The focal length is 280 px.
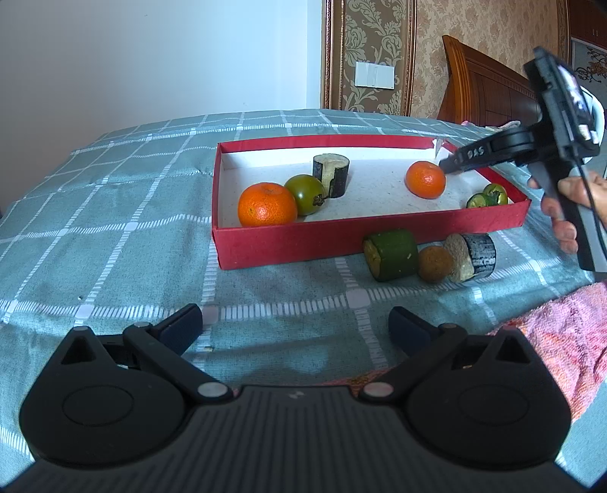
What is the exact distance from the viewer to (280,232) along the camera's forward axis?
0.567 feet

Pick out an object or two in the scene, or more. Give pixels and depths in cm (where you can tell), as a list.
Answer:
- green tomato [306,193]: 22.0 cm
- pink towel [561,341]
- wooden headboard [489,87]: 101.2 cm
- red box [303,243]: 18.2 cm
- brown round fruit [435,264]: 16.8 cm

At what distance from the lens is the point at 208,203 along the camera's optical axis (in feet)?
0.856

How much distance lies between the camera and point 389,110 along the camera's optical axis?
94.3 centimetres

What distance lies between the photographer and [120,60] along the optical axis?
0.589 m

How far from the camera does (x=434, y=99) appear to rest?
105.3 centimetres

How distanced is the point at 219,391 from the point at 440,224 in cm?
19.7

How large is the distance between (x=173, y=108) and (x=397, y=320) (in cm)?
87.5

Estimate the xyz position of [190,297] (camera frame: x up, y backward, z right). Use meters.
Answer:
(-0.036, -0.165, -0.065)

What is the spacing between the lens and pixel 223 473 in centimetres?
3.5

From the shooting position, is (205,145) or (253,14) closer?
(205,145)

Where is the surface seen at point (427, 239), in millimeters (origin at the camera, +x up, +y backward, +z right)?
(0, -206, 104)

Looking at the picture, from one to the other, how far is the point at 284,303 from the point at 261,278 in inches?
1.03

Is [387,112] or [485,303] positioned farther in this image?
[387,112]

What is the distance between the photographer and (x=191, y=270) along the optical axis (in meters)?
0.186

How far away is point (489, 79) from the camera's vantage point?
0.998 meters

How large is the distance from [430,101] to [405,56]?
0.966 feet

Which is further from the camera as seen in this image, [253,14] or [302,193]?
[253,14]
